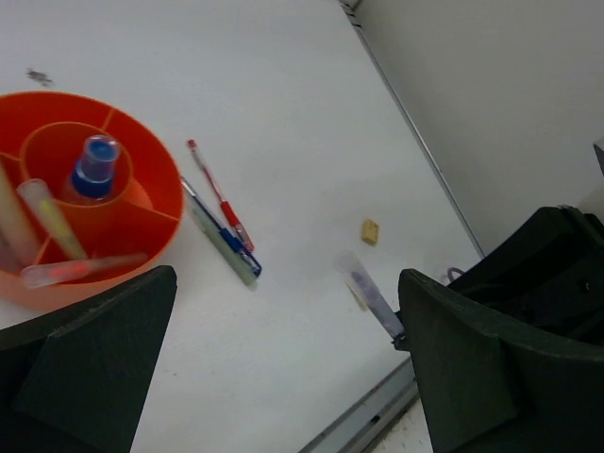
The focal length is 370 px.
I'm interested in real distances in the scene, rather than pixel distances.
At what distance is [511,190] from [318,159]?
452mm

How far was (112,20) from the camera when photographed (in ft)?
1.418

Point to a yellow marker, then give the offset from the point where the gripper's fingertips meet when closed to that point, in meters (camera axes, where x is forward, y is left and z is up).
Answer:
(52, 217), offset (0.062, 0.137, 0.025)

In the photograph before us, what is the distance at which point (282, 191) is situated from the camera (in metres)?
0.481

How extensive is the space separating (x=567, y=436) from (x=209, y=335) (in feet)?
1.074

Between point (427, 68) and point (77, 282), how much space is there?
80.7cm

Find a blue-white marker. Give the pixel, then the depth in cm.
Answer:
[94, 164], 20.0 cm

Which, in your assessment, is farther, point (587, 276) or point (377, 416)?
point (377, 416)

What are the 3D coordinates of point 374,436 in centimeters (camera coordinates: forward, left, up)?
(42.1, -8.8, -23.5)

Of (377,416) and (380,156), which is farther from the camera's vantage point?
(380,156)

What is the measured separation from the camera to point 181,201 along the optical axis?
11.38 inches

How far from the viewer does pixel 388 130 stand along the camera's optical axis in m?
0.690

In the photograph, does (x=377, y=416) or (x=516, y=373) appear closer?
(x=516, y=373)

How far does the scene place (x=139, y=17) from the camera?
0.456 meters

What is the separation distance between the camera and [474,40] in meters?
0.721

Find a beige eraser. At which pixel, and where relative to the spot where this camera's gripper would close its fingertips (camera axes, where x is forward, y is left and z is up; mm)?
[370, 232], offset (382, -110, 16)

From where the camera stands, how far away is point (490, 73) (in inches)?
28.24

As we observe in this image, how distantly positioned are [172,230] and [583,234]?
0.262m

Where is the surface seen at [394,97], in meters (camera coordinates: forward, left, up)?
(0.769, -0.203, 0.282)

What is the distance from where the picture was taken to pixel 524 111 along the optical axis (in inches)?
27.34

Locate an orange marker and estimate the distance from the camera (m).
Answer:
(80, 270), 0.228 m

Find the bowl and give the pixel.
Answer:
[152,203]
